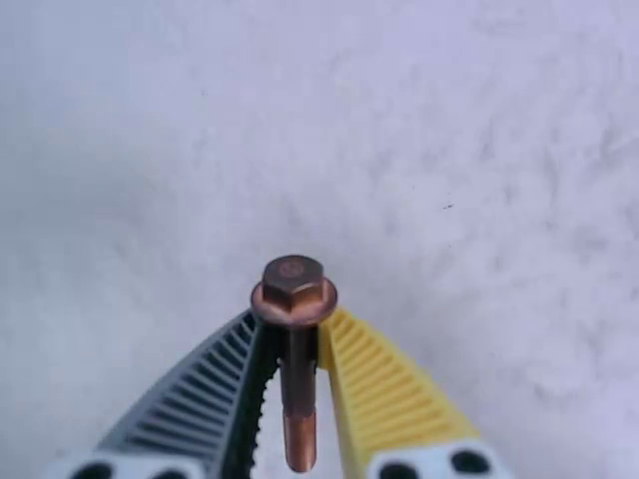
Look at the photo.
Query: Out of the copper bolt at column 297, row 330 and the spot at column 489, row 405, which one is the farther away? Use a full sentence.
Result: In this photo, of the copper bolt at column 297, row 330 and the spot at column 489, row 405, the more distant one is the spot at column 489, row 405.
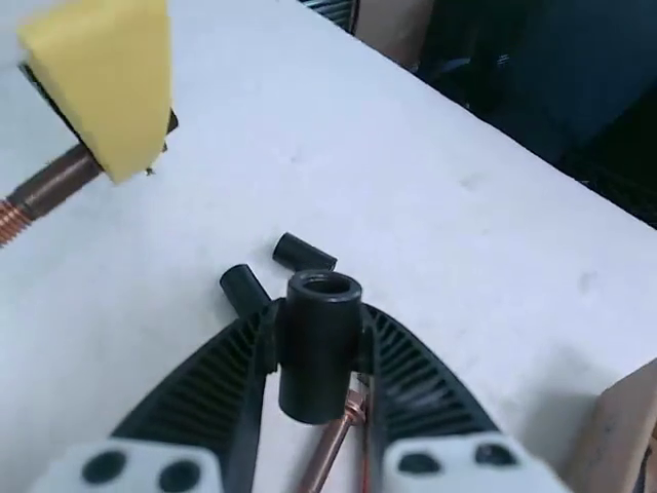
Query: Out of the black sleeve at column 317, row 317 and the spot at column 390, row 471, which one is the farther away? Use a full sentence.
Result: In this photo, of the black sleeve at column 317, row 317 and the spot at column 390, row 471, the more distant one is the black sleeve at column 317, row 317.
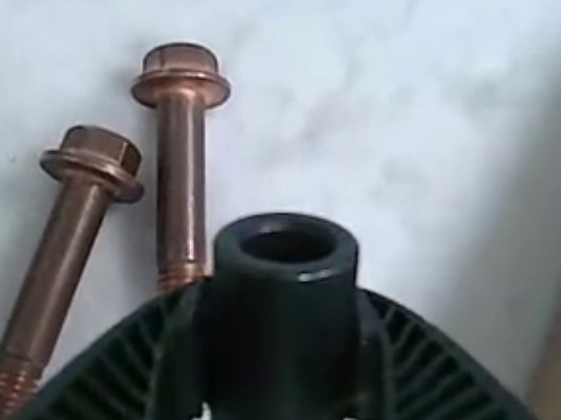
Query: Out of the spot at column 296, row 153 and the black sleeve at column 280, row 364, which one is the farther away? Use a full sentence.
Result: In this photo, of the spot at column 296, row 153 and the black sleeve at column 280, row 364, the more distant one is the spot at column 296, row 153.
